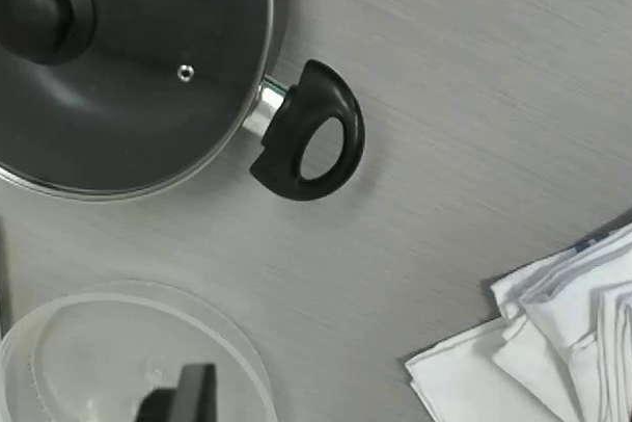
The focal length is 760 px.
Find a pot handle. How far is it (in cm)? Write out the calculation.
Pixel: (321, 101)
Endpoints: (301, 75), (312, 199)
Span in the image = sqrt((312 - 301)^2 + (199 - 75)^2) = 124 px
Real span ≈ 7.2 cm
Distance = focal length * real span / span in the image = 760 * 7.2 / 124 = 44.1 cm
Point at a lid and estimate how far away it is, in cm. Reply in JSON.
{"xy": [76, 38], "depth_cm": 40.7}
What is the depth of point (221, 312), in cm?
64.7
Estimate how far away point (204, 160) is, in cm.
47.3
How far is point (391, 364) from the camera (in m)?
0.639
